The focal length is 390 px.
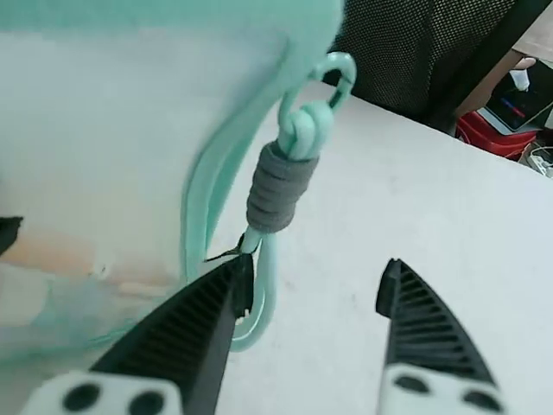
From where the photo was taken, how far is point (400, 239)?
323 mm

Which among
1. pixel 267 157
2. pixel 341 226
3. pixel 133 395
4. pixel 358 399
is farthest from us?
pixel 341 226

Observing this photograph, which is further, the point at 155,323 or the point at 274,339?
the point at 274,339

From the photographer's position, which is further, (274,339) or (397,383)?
(274,339)

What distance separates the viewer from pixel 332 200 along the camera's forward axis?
0.332 metres

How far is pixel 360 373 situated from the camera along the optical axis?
0.790 feet

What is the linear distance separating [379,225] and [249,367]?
6.40 inches

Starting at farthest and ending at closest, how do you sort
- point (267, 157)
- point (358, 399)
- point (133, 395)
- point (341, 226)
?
point (341, 226) > point (358, 399) > point (267, 157) > point (133, 395)

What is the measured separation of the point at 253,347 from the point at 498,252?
23.7 centimetres

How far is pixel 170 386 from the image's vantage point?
2.95 inches

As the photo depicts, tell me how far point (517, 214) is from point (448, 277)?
13.4 centimetres

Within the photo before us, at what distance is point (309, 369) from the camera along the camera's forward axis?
0.768 feet

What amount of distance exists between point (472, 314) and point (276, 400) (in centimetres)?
16.5

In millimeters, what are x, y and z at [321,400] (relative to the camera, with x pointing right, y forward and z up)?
(21, 224, -110)

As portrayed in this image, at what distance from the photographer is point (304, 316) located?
0.256 metres

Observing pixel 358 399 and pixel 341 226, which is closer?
pixel 358 399

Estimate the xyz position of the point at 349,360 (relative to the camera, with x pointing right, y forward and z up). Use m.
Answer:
(0.040, 0.244, -0.096)

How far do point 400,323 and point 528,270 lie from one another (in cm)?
30.3

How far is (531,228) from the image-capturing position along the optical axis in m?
0.377

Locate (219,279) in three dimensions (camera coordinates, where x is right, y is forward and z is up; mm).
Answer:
(-20, 117, -22)

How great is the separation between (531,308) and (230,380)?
0.246 m

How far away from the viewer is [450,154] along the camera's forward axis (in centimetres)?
42.3

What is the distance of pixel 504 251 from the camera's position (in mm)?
346
